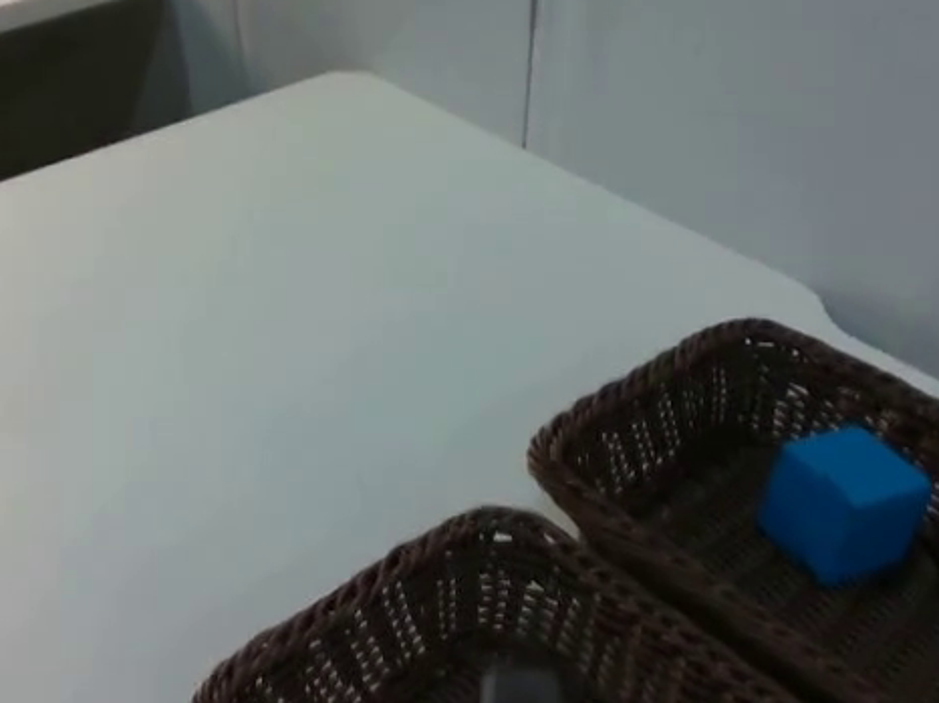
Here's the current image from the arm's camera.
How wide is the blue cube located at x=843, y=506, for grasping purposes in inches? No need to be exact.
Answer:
3
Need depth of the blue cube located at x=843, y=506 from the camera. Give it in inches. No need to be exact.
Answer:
22
